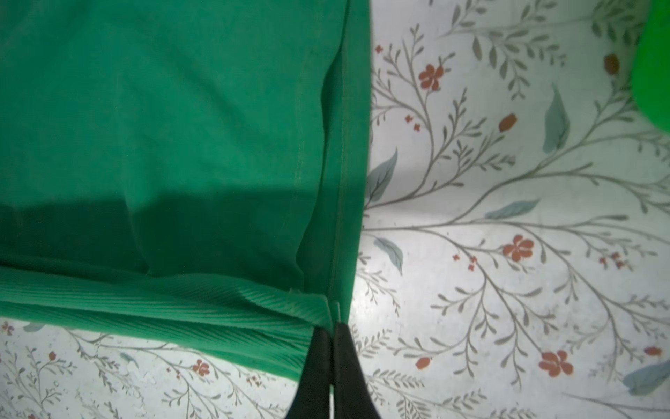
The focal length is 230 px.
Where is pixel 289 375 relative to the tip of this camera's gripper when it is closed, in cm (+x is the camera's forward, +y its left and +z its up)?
(8.1, 3.2, -7.0)

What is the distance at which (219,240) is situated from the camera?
159mm

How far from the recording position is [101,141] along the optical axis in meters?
0.161

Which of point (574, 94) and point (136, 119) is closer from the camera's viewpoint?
point (574, 94)

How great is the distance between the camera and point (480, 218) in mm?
139

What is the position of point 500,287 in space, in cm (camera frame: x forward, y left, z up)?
(14.4, -10.3, -4.8)

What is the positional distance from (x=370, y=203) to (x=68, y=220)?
22.8cm

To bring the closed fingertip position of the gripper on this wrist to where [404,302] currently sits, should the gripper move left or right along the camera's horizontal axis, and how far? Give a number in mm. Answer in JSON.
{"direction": "right", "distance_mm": 49}

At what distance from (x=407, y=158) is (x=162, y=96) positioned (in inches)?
6.16

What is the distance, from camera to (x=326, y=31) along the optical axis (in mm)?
131

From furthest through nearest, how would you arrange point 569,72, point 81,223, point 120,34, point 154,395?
1. point 154,395
2. point 81,223
3. point 120,34
4. point 569,72

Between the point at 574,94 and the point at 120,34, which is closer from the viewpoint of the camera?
the point at 574,94

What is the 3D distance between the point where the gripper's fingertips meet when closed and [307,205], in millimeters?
75

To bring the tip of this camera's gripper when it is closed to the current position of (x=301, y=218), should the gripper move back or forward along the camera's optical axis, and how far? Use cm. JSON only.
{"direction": "forward", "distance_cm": 5.6}

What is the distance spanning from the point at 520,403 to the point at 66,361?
1.265ft

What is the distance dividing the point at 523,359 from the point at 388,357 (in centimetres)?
8.4

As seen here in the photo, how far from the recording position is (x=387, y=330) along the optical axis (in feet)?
0.529

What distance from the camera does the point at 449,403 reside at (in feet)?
0.536

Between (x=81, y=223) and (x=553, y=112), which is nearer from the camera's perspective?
(x=553, y=112)

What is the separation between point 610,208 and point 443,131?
97 millimetres

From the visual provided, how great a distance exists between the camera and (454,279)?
0.484ft

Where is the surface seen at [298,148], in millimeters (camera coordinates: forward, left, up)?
(142, 21, 32)

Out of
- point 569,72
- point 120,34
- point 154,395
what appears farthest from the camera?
point 154,395

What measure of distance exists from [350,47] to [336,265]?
0.403 feet

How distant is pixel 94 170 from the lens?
16.6 cm

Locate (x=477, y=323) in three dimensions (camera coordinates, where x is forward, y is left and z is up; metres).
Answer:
(0.150, -0.093, -0.072)

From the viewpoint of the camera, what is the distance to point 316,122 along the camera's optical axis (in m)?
0.138
